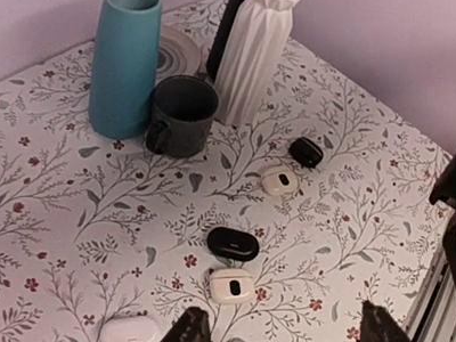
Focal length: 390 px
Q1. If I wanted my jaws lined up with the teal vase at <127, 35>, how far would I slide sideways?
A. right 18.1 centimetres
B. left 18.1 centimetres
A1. B

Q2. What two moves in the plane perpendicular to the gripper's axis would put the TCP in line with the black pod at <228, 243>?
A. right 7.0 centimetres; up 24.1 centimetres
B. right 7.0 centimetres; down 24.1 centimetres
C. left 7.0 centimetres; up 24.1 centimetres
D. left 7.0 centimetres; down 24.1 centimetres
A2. D

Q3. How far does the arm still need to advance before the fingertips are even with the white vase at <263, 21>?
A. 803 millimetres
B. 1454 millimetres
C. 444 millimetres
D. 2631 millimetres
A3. C

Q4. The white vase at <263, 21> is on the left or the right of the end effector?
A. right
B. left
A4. B

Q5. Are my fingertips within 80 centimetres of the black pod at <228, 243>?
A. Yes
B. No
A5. A

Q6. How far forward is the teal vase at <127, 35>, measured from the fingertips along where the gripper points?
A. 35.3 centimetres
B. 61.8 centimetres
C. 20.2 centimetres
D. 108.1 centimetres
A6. A

